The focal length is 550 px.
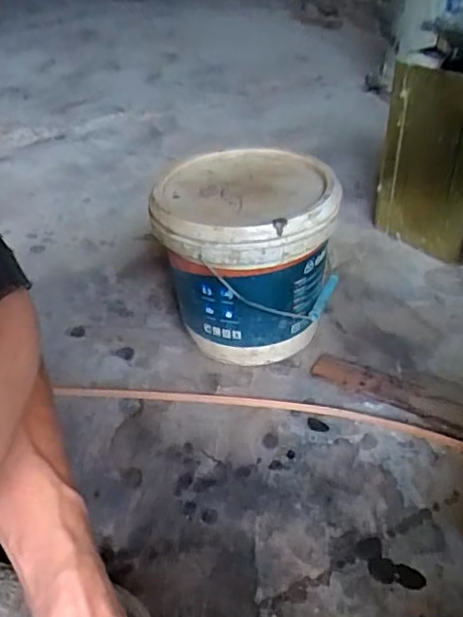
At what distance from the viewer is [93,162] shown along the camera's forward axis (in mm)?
1157

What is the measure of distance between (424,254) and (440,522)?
0.425 m

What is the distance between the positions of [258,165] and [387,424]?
1.077 feet

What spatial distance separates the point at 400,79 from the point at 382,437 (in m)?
0.450

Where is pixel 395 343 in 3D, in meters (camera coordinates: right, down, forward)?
(0.202, 0.043, 0.674)

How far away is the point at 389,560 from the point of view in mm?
468

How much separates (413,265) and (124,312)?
0.416m

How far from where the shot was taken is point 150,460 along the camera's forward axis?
0.566 m

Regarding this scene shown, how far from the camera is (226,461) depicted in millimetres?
563

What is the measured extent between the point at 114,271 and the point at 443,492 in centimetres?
55.5

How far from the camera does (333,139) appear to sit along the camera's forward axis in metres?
1.132

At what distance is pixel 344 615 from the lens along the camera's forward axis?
44.0 centimetres

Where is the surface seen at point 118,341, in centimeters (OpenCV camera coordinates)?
(-14.9, 4.3, 71.5)

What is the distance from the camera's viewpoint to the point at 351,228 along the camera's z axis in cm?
88.1

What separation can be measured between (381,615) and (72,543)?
0.906ft

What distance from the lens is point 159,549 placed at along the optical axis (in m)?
0.492

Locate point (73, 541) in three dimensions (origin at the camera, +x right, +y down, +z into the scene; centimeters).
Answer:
(-8.8, 12.9, 30.0)

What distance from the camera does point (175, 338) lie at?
0.710 meters

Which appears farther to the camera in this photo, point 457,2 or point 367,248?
point 457,2

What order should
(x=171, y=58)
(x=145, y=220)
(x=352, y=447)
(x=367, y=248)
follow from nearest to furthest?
1. (x=352, y=447)
2. (x=367, y=248)
3. (x=145, y=220)
4. (x=171, y=58)

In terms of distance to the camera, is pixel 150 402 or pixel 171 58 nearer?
pixel 150 402

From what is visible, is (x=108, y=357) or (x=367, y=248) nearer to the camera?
(x=108, y=357)

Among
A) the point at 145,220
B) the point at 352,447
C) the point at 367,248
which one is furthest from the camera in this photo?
the point at 145,220
